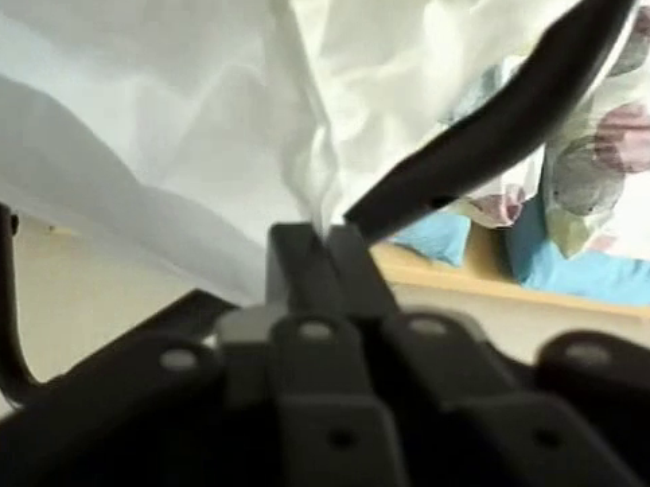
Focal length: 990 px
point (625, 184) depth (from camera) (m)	1.763
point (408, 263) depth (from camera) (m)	1.642
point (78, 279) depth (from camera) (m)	1.283
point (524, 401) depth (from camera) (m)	0.111
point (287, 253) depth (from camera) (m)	0.156
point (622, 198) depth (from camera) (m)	1.764
